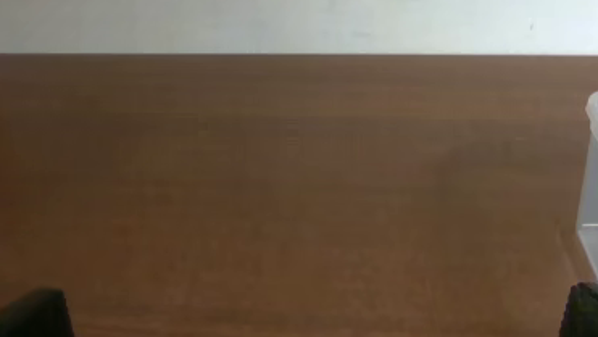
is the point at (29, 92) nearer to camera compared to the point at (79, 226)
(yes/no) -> No
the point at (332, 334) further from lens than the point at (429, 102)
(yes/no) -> No
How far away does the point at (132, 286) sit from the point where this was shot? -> Around 343 millimeters
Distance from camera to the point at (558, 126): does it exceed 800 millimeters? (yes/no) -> No
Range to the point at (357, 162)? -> Around 437 millimeters
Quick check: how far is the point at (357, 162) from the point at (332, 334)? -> Around 171 millimeters
